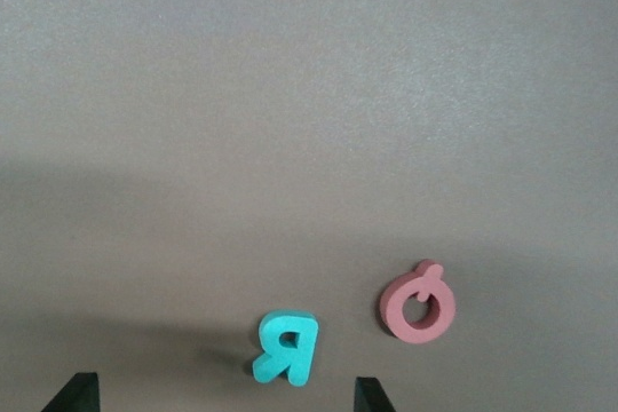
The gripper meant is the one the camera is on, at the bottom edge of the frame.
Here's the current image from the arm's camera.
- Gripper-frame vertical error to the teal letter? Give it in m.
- Seen from the wrist camera, the teal letter sits off the gripper axis vertically, at 0.003 metres up.
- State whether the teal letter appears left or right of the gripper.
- To bring the tool in line with the teal letter, nudge it right.
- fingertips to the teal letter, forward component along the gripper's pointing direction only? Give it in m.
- The remaining forward travel before the fingers are even with the teal letter is 0.036 metres.
